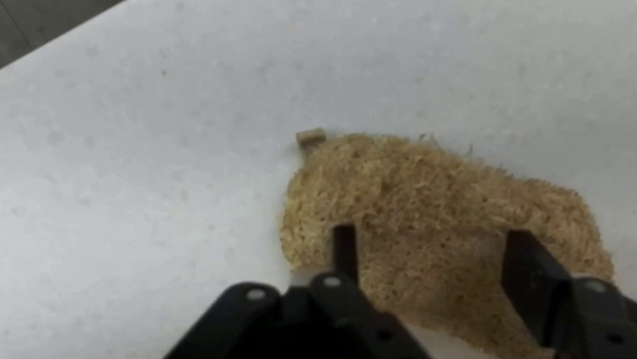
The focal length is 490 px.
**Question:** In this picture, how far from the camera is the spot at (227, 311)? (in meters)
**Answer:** 0.110 m

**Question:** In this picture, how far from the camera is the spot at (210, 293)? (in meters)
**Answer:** 0.204 m

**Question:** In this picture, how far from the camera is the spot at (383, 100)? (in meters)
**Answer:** 0.174 m

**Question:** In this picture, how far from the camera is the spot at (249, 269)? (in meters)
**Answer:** 0.199 m

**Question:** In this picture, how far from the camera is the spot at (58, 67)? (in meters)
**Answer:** 0.176 m

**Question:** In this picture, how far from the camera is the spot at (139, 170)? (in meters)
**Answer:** 0.187 m

